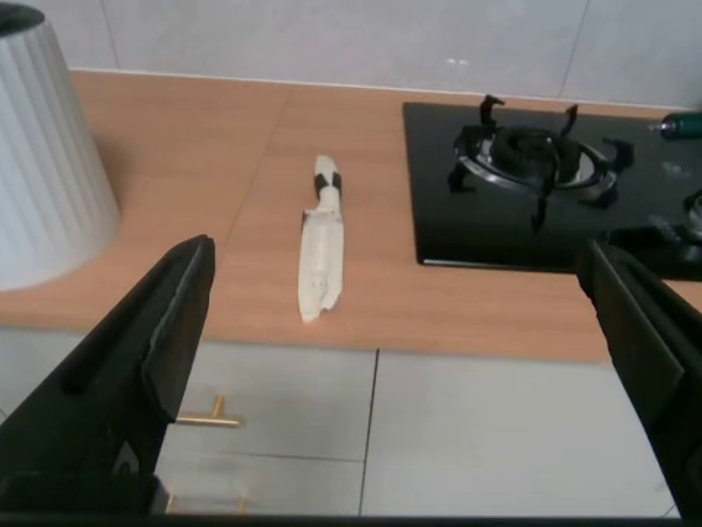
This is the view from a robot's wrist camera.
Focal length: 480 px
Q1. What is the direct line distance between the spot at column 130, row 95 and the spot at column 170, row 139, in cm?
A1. 19.6 cm.

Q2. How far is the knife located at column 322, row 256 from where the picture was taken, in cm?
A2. 44.8 cm.

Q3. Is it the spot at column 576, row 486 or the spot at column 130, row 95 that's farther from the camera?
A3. The spot at column 130, row 95.

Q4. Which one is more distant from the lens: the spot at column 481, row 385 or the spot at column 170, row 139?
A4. The spot at column 170, row 139.

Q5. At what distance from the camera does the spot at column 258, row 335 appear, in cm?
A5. 39.2 cm.

